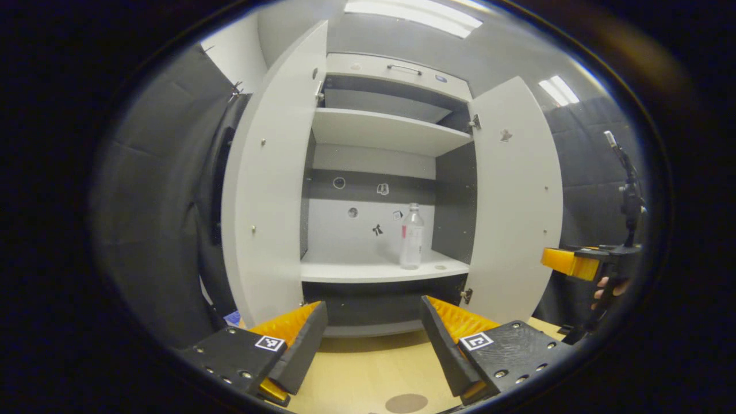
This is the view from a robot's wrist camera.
Q1. How far away from the viewer does the spot at (481, 233) sit?
A1. approximately 45.0 cm

Q2. What's the range from the camera to the spot at (374, 291)?
A2. approximately 68.3 cm

Q3. Work out how far the spot at (461, 330) is from the camera's viewpoint.
A3. approximately 8.0 cm

Q4. is the spot at (257, 295) further away than 7.3 cm from cam
A4. yes

Q5. Please tell me the depth of the spot at (222, 233) as seen from the camera.
A5. approximately 12.4 cm

Q6. How much further from the camera does the spot at (352, 236) appear to be than the spot at (262, 100)?
A6. approximately 56.5 cm

